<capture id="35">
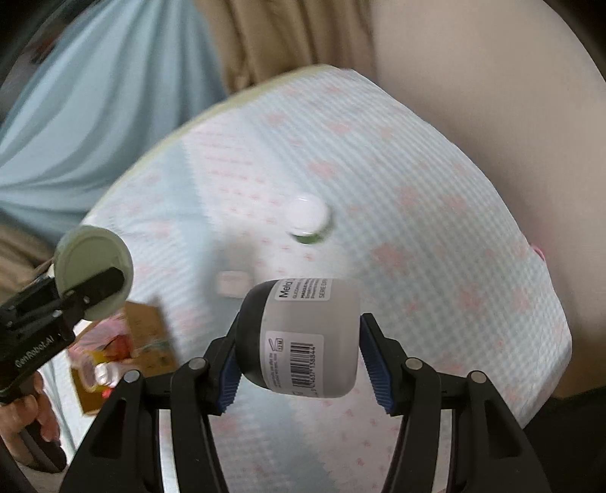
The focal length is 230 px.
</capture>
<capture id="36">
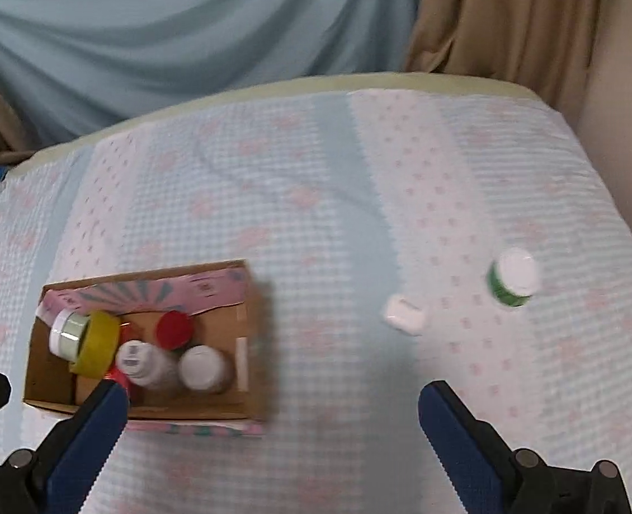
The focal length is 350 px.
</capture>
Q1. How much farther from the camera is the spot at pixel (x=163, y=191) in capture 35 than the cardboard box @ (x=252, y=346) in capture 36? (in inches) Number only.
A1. 5

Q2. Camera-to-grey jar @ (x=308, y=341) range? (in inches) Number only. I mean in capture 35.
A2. 3

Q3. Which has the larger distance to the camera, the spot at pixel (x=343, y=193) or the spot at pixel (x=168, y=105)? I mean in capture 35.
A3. spot at pixel (x=168, y=105)

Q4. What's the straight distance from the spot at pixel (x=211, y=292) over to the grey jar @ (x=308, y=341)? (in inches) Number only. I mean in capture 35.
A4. 13

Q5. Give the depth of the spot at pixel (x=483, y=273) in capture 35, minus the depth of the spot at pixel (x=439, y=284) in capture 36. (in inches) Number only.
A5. -5

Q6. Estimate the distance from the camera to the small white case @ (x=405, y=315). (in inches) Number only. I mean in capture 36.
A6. 16

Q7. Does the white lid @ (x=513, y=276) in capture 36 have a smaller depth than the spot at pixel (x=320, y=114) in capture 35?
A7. Yes

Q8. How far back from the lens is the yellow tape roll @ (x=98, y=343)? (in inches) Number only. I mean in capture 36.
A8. 13

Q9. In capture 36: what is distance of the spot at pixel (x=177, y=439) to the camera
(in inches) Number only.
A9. 13

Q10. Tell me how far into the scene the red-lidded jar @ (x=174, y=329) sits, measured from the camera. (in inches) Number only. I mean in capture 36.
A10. 15

